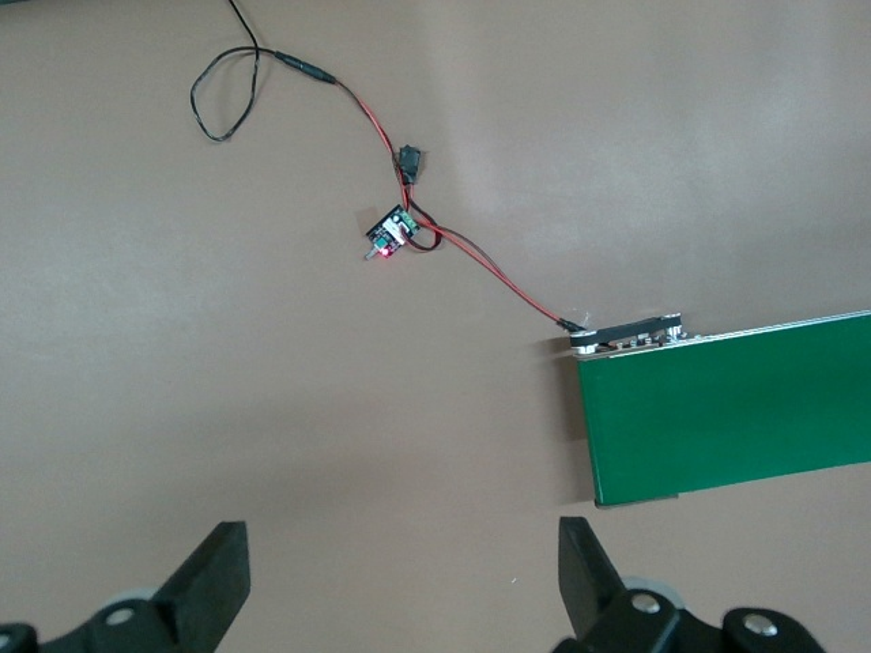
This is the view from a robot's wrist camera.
Where is the tiny circuit board seen at (x=398, y=225) left-right relative to the gripper fingers, and how far? In cm, please. Answer: Around 3.5 centimetres to the left.
by how far is the tiny circuit board seen at (x=398, y=225) above or below the gripper axis in the wrist cam image
In cm, please. Answer: 14.1 centimetres up relative to the gripper axis.
What is the projected distance from the fingertips to the tiny circuit board seen at (x=398, y=225) along the approach direction? In cm, please. Answer: The tiny circuit board seen at (x=398, y=225): 41.0 centimetres.
